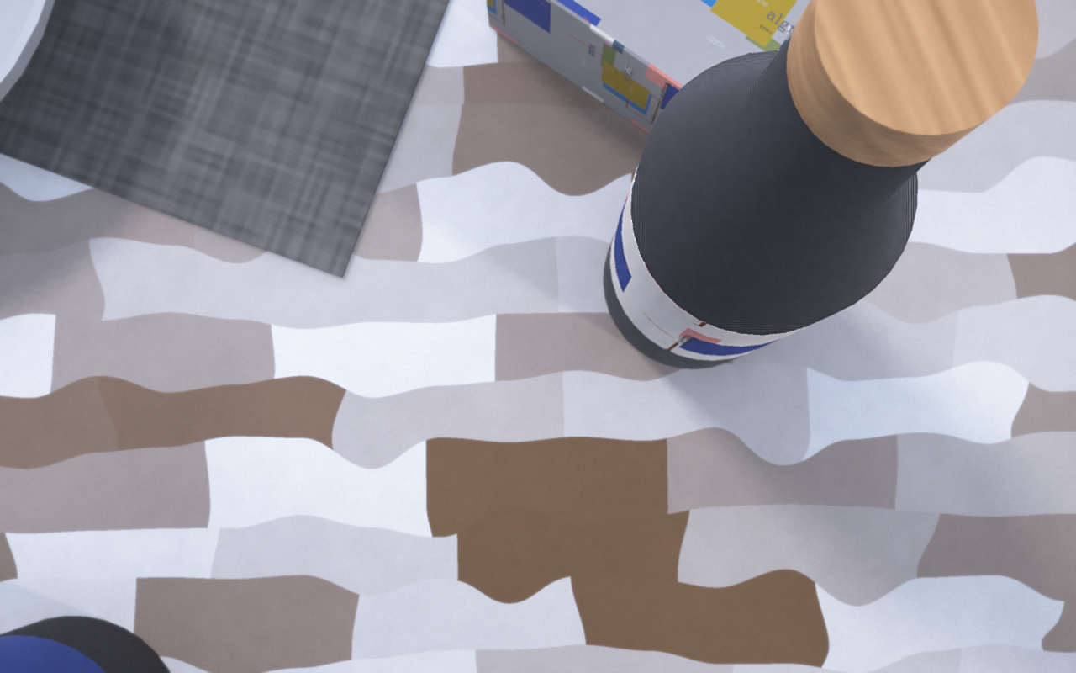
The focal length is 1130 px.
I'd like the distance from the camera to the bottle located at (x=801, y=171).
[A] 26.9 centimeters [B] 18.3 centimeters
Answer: B
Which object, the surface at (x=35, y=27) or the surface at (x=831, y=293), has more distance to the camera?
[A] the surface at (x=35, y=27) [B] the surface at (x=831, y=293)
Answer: A
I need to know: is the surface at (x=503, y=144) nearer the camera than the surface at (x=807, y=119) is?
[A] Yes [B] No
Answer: B
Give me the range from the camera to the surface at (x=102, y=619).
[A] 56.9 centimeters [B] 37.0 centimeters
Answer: B
